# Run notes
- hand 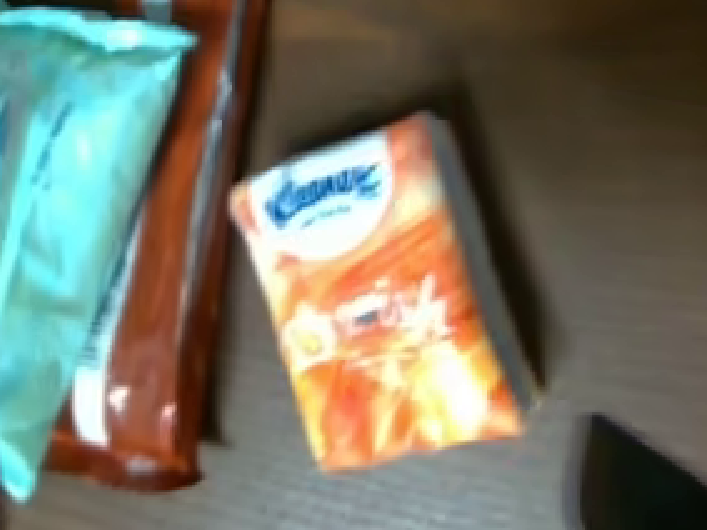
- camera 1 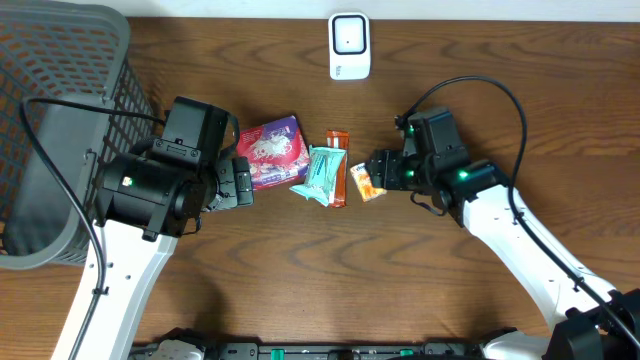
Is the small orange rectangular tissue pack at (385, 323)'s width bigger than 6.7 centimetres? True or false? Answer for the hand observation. false
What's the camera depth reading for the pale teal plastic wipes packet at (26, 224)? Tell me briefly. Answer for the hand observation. The pale teal plastic wipes packet at (26, 224) is at a depth of 19.9 centimetres.
